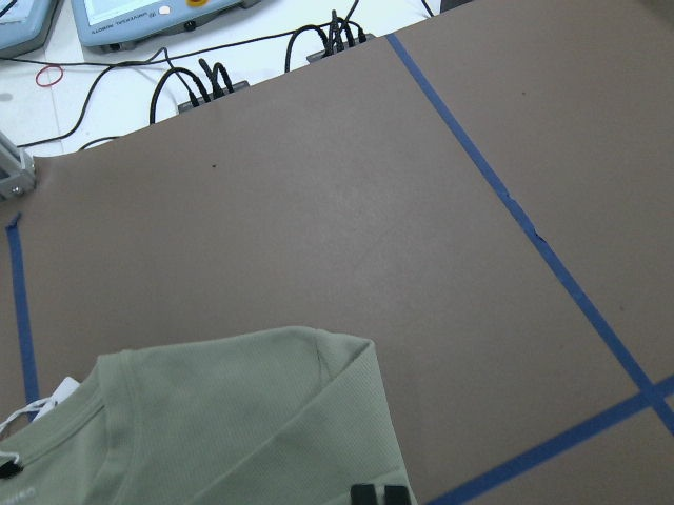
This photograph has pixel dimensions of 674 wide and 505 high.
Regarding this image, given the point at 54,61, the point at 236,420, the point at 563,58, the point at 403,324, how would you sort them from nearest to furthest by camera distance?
the point at 236,420 < the point at 403,324 < the point at 563,58 < the point at 54,61

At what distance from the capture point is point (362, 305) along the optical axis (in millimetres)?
369

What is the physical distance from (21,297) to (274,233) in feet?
0.705

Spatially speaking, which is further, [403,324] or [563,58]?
[563,58]

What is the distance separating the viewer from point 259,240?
40.5 centimetres

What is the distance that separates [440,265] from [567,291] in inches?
3.67

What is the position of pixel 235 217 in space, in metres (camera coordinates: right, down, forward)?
(-0.088, -0.029, 0.418)

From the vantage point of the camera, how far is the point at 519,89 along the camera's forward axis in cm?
45.5

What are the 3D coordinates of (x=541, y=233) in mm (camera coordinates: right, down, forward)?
(160, -14, 383)

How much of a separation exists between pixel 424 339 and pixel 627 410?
0.137 metres

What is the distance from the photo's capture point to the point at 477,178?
0.413 metres

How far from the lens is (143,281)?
1.299 feet

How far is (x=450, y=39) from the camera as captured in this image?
19.47 inches

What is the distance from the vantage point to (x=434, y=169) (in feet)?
1.384

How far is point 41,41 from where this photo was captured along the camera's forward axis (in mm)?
704

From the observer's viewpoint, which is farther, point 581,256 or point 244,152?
point 244,152

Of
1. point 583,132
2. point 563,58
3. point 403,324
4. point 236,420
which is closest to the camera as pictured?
point 236,420

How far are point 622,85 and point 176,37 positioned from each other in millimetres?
572

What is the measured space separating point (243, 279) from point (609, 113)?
0.351 meters

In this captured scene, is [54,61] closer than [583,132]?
No

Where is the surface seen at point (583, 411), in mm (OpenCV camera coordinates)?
(162, 106, 320)

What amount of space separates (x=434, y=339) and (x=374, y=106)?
23.2 centimetres

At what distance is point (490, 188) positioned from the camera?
1.336 feet
